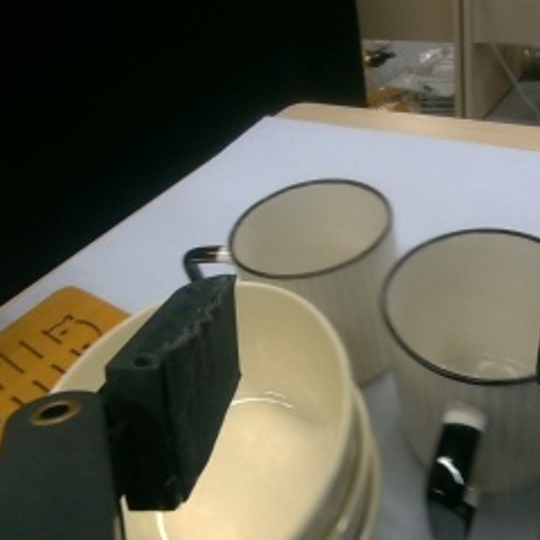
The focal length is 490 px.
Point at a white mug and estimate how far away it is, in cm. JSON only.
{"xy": [464, 286], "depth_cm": 24.9}
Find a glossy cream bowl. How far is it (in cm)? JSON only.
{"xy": [268, 493], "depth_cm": 21.0}
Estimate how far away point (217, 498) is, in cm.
21.7
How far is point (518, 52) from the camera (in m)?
2.005
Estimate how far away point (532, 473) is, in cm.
21.4
